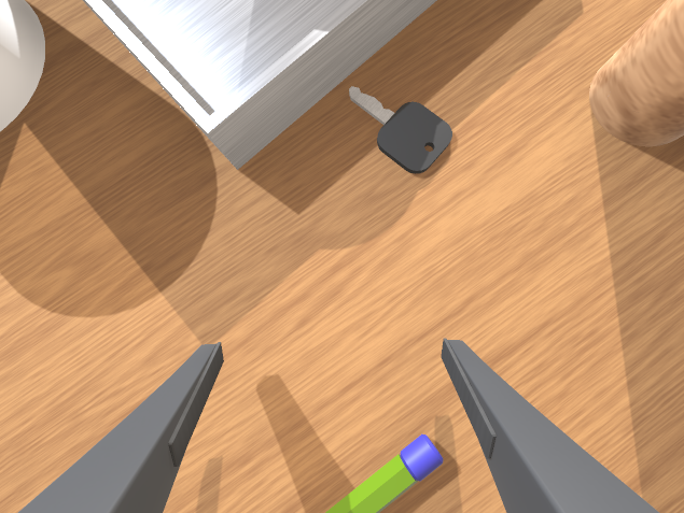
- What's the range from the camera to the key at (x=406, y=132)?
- 14.3 cm
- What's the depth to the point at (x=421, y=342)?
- 13.2 cm
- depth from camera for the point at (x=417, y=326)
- 13.3 cm
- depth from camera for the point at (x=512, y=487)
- 7.6 cm
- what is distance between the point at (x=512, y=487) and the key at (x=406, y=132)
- 12.1 cm
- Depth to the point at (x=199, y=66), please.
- 15.3 cm
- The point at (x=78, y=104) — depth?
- 15.6 cm
